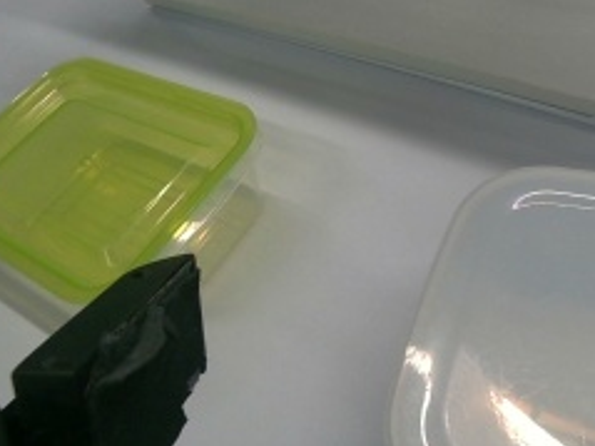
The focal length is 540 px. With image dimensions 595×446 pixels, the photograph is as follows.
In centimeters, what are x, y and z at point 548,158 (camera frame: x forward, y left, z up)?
(24.9, -12.2, 3.2)

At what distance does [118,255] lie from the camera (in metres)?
0.29

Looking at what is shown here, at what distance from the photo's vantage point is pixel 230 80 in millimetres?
354

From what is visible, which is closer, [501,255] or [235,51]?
[501,255]

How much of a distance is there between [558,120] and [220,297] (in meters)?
0.19

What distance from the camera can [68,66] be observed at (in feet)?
1.05

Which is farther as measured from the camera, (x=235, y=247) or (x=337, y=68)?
(x=337, y=68)

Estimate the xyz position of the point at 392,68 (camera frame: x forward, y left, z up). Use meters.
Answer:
(0.314, -0.056, 0.089)

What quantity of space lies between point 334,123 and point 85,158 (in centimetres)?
14.7

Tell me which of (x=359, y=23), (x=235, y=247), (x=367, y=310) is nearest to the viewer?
(x=367, y=310)

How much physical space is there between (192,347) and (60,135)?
0.882ft

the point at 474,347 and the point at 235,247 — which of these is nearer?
the point at 474,347

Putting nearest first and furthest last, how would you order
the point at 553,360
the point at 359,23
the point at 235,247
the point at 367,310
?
the point at 553,360 → the point at 367,310 → the point at 235,247 → the point at 359,23

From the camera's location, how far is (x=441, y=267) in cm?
23.0

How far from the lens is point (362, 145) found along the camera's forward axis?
0.948 feet

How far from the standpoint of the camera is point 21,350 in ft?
0.90

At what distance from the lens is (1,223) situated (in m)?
0.27

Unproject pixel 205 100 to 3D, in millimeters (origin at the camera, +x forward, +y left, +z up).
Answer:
(261, 41, 56)

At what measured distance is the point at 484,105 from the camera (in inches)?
11.00

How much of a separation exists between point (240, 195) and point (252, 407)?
4.53 inches

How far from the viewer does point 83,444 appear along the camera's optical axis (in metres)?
0.07

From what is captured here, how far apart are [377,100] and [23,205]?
0.20 m

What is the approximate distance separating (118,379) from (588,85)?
25.6 cm
